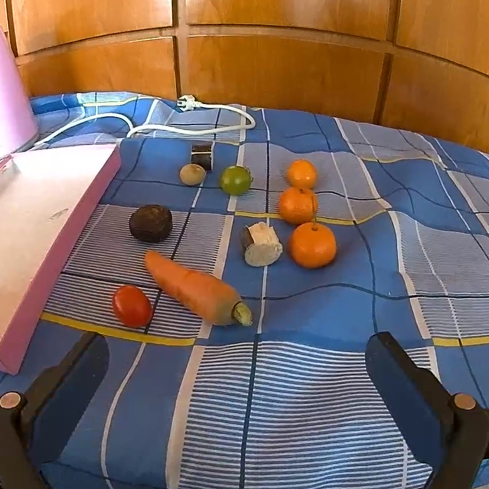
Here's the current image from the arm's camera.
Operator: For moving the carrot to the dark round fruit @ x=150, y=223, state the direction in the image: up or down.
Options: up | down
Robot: up
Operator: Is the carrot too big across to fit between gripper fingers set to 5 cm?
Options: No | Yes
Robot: No
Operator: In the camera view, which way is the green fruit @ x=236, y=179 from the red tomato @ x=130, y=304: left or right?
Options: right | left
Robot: right
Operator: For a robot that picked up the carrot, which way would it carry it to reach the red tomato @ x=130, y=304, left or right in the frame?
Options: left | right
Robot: left
